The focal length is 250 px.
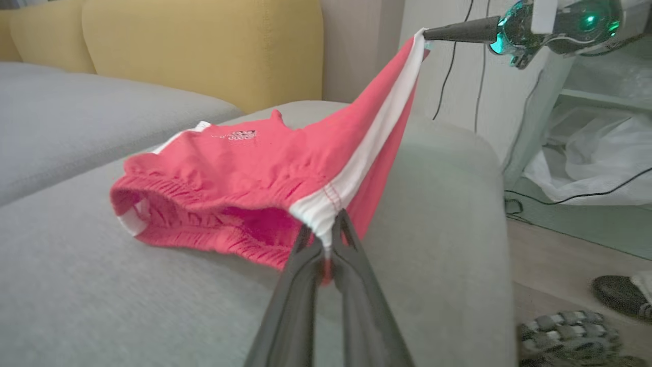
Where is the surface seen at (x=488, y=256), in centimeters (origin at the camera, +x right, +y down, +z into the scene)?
(14.5, 5.6, 22.0)

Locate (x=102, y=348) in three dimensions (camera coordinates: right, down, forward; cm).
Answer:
(-12.0, 8.2, 12.6)

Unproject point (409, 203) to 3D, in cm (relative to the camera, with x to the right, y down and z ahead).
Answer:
(9.1, 0.9, 27.1)

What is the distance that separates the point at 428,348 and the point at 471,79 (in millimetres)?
1035

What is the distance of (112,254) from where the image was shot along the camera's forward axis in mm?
175

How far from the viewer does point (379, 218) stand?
9.53 inches

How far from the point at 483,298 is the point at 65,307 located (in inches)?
11.01

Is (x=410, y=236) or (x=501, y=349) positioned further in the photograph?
(x=410, y=236)

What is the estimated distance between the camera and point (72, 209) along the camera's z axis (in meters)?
0.22

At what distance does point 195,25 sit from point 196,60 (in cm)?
10.2

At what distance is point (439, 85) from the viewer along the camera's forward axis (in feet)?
3.18

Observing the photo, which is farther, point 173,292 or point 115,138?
point 115,138

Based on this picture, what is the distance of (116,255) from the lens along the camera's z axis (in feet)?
0.58

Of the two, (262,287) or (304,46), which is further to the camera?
(304,46)

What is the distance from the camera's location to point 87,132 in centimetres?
45.8

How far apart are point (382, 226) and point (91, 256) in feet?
0.76

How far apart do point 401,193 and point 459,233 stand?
72 millimetres

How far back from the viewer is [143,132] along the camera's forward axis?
509 millimetres

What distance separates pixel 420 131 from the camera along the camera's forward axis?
1.502 ft

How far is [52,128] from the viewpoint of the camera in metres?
0.45

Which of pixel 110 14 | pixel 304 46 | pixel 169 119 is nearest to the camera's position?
pixel 169 119

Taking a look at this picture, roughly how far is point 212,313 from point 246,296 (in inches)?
0.83

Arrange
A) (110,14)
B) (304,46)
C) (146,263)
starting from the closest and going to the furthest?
(146,263), (304,46), (110,14)
